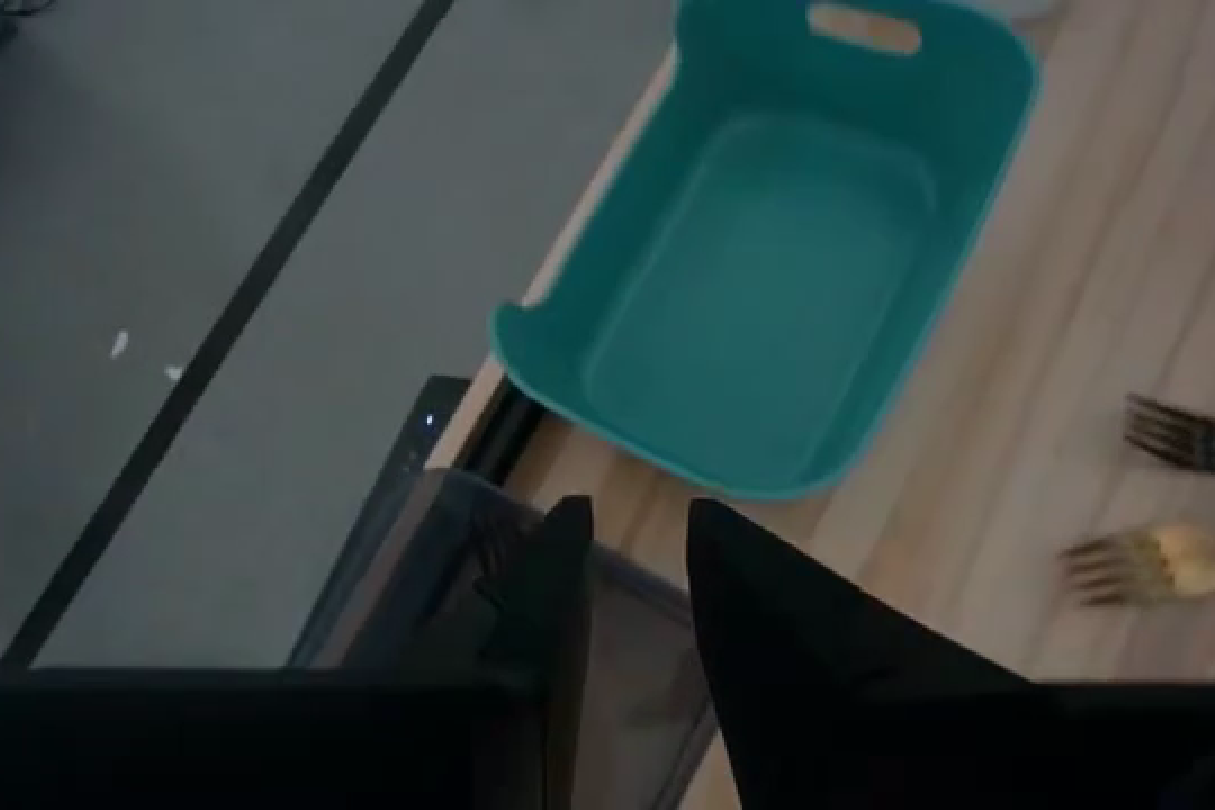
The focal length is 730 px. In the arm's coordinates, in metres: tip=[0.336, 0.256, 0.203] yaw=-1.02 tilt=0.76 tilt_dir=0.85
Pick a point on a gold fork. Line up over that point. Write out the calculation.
Gold fork: at (1162, 563)
Spot straight below the gripper: (751, 637)
Gap right in the picture ≈ 0.152 m
Gap up in the picture ≈ 0.023 m
Picture right, in the arm's axes = (cos(yaw), sin(yaw)) = (cos(-1.02), sin(-1.02)) = (0.523, -0.852)
Picture up, in the arm's axes = (-sin(yaw), cos(yaw)) = (0.852, 0.523)
Move = gap right * picture right + gap up * picture up = 0.152 * (0.523, -0.852) + 0.023 * (0.852, 0.523) = (0.099, -0.117) m
New position = tip + move = (0.336, 0.256) + (0.099, -0.117) = (0.435, 0.139) m
Distance to move = sqrt(0.099^2 + (-0.117)^2) = 0.153 m
Lined up before moving (within 0.02 m)? 0.153 >= 0.02, so no
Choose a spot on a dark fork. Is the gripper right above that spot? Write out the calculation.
Dark fork: at (1198, 442)
Spot straight below the gripper: (751, 637)
Gap right in the picture ≈ 0.174 m
Gap up in the picture ≈ 0.067 m
Picture right, in the arm's axes = (cos(yaw), sin(yaw)) = (cos(-1.02), sin(-1.02)) = (0.523, -0.852)
Picture up, in the arm's axes = (-sin(yaw), cos(yaw)) = (0.852, 0.523)
Move = gap right * picture right + gap up * picture up = 0.174 * (0.523, -0.852) + 0.067 * (0.852, 0.523) = (0.148, -0.113) m
New position = tip + move = (0.336, 0.256) + (0.148, -0.113) = (0.484, 0.143) m
Distance to move = sqrt(0.148^2 + (-0.113)^2) = 0.186 m
Lined up (within 0.02 m)? 0.186 >= 0.02, so no
